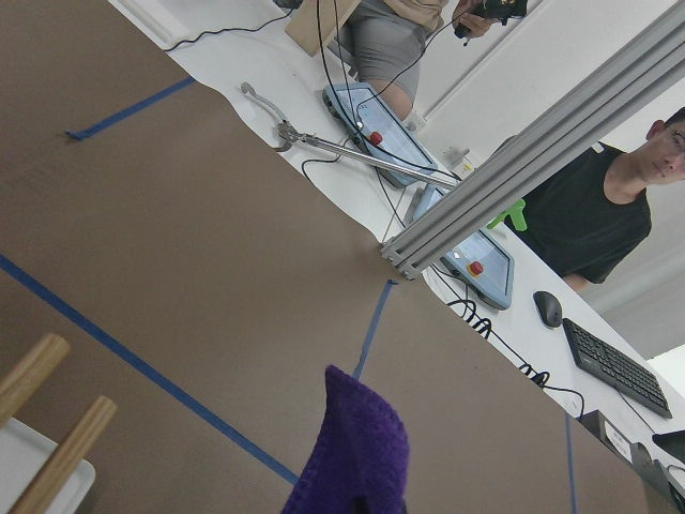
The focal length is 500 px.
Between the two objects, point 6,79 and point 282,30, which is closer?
point 6,79

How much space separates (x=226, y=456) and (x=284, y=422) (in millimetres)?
72

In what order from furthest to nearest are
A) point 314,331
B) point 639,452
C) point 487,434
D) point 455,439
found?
point 639,452 → point 487,434 → point 455,439 → point 314,331

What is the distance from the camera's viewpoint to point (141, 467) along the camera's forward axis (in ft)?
1.267

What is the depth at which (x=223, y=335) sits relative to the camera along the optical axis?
0.501m

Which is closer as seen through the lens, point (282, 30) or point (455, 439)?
point (455, 439)

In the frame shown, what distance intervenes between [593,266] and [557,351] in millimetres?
625

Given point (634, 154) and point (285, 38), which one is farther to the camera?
point (634, 154)

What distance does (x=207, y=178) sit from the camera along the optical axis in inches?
24.08

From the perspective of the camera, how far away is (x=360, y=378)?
1.920ft

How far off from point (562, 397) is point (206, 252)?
2.873ft

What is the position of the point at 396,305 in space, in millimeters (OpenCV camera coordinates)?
(77, 66, 713)

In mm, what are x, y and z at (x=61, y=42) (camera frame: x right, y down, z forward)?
(-330, -256, 582)

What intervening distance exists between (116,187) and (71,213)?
0.202ft

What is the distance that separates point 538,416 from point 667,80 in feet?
1.690

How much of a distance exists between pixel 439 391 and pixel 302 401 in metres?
0.230

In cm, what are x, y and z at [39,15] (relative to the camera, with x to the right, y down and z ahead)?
(-35.8, -28.8, 58.2)

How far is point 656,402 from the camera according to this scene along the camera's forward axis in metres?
1.372

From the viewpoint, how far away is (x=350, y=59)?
1.518 m

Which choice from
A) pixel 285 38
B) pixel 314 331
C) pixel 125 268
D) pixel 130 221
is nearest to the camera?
pixel 125 268

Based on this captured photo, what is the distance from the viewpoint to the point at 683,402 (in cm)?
157.0

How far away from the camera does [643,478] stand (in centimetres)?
97.5

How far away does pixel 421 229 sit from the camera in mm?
708
